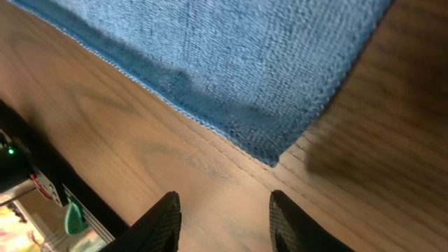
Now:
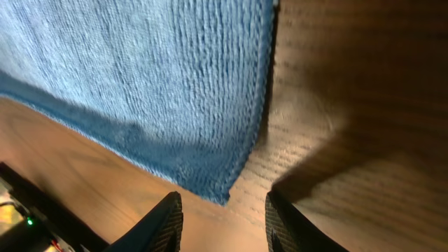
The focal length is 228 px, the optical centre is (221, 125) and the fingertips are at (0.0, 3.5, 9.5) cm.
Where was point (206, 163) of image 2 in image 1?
[263, 125]
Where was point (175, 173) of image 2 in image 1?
[229, 128]
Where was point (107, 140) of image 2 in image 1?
[149, 82]
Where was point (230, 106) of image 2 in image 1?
[305, 75]
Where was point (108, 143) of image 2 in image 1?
[150, 85]
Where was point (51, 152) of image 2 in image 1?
[57, 85]
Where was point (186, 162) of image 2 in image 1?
[241, 120]
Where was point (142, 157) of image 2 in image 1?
[189, 106]
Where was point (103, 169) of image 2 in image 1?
[118, 113]
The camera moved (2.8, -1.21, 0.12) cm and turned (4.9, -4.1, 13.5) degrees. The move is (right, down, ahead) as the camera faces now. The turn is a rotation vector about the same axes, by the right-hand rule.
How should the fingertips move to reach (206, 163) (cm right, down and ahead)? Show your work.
Same point in image 1: (263, 125)
Lens distortion: small
Corrected for the turn = (263, 125) rotated by (-4.9, 4.1, -13.5) degrees = (281, 133)
Parallax in x = 281 - 206 = 75 px
Pixels from centre = 281 - 221 = 60 px
Depth = (focal length * move right - pixels from centre * move ahead) / parallax = (228 * 2.8 - 60 * 0.12) / 75 = (638.4 - 7.2) / 75 = 631.2 / 75 = 8.4 cm
Right of the camera = (x - centre x) * depth / focal length = (206 - 221) * 8.4 / 228 = -0.6 cm
Down from the camera = (y - centre y) * depth / focal length = (163 - 125) * 8.4 / 228 = 1.4 cm
From the fingertips = (right, down, depth) - fingertips = (-0.6, 1.4, 8.4) - (0.0, 3.5, 9.5) = (-0.6, -2.1, -1.1) cm
Between the fingers? no
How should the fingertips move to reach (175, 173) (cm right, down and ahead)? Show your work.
Same point in image 1: (229, 128)
Lens distortion: small
Corrected for the turn = (229, 128) rotated by (-4.9, 4.1, -13.5) degrees = (248, 144)
Parallax in x = 248 - 175 = 73 px
Pixels from centre = 248 - 221 = 27 px
Depth = (focal length * move right - pixels from centre * move ahead) / parallax = (228 * 2.8 - 27 * 0.12) / 73 = (638.4 - 3.24) / 73 = 635.16 / 73 = 8.7 cm
Right of the camera = (x - centre x) * depth / focal length = (175 - 221) * 8.7 / 228 = -1.8 cm
Down from the camera = (y - centre y) * depth / focal length = (173 - 125) * 8.7 / 228 = 1.8 cm
From the fingertips = (right, down, depth) - fingertips = (-1.8, 1.8, 8.7) - (0.0, 3.5, 9.5) = (-1.8, -1.7, -0.8) cm
Between the fingers? maybe
